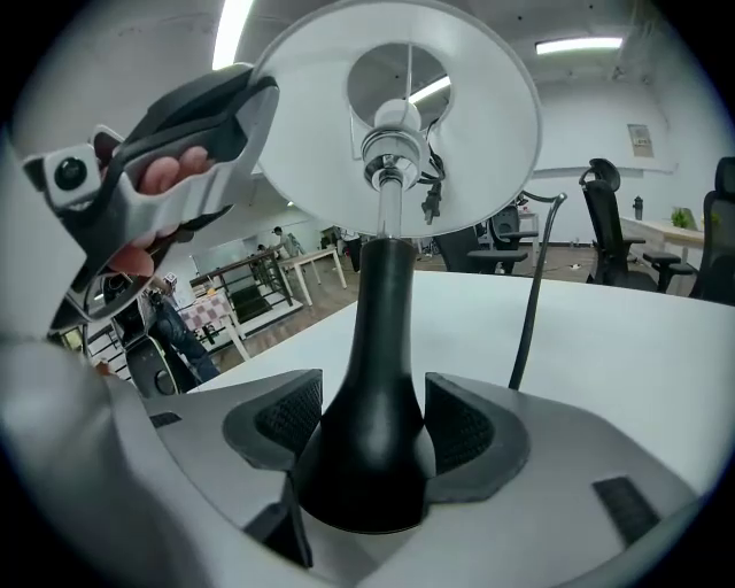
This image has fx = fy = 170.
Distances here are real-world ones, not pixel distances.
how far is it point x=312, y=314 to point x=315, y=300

0.57 meters

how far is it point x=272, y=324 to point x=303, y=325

0.67 meters

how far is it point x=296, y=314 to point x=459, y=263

2.35 meters

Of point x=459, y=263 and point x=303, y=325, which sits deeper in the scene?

point x=303, y=325

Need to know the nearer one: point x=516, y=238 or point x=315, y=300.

point x=516, y=238

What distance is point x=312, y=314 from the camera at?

2.38 meters

